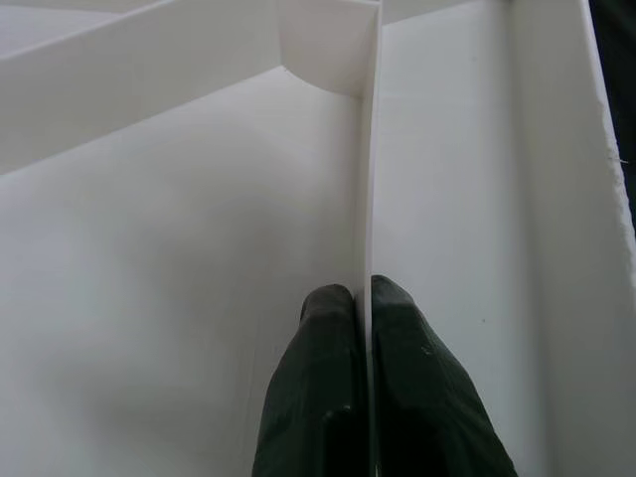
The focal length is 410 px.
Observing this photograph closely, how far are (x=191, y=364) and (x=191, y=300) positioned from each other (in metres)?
0.018

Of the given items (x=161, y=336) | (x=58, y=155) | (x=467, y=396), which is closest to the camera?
(x=467, y=396)

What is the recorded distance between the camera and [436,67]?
14.4cm

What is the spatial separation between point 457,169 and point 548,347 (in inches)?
2.25

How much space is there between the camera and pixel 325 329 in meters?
0.071

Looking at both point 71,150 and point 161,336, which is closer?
point 161,336

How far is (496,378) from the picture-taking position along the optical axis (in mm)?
101

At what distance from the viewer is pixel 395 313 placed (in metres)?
0.073

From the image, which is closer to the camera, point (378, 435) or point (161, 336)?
point (378, 435)

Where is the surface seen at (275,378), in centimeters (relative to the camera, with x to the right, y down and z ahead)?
(-0.8, 2.3, 6.9)

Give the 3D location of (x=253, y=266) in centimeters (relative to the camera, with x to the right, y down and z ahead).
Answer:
(-2.0, 0.7, 11.7)

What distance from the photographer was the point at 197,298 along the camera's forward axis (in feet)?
0.374

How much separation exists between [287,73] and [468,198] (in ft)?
0.258

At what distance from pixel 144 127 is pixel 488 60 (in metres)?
0.127

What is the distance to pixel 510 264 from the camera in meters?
0.112

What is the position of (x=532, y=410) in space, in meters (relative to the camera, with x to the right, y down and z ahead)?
(0.051, 0.041, 0.097)

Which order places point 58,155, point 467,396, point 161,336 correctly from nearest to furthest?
point 467,396, point 161,336, point 58,155

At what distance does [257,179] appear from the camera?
0.130 metres

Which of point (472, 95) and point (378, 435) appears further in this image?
point (472, 95)

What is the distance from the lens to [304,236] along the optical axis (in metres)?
0.121

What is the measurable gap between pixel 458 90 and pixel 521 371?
0.311ft

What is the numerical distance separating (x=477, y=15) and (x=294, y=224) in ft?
0.363

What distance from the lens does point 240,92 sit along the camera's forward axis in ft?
0.476
